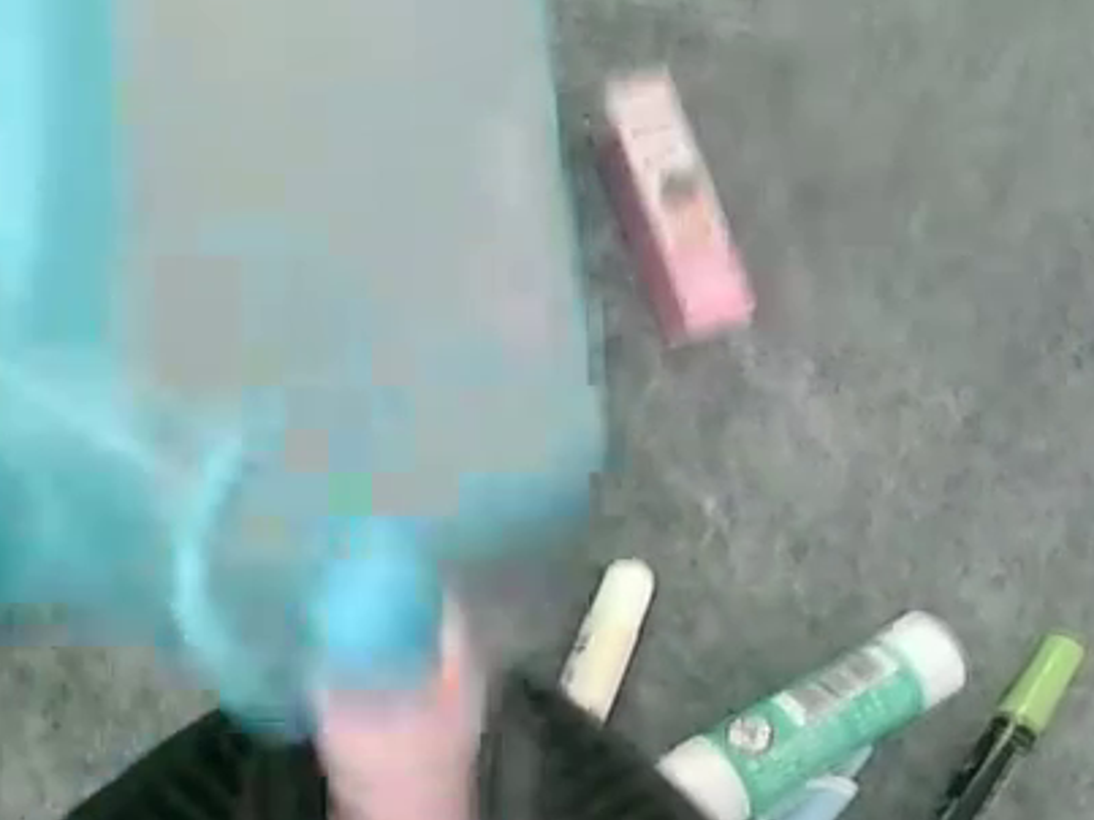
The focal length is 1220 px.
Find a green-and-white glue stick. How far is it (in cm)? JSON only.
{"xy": [823, 723], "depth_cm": 26.3}
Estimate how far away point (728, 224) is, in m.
0.292
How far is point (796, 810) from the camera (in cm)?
27.1
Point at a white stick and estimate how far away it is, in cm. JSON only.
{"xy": [604, 639], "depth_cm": 26.5}
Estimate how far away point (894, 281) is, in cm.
29.9
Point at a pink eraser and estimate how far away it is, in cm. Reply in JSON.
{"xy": [671, 202], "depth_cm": 27.6}
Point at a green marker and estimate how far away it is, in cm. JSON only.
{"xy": [956, 802], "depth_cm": 28.2}
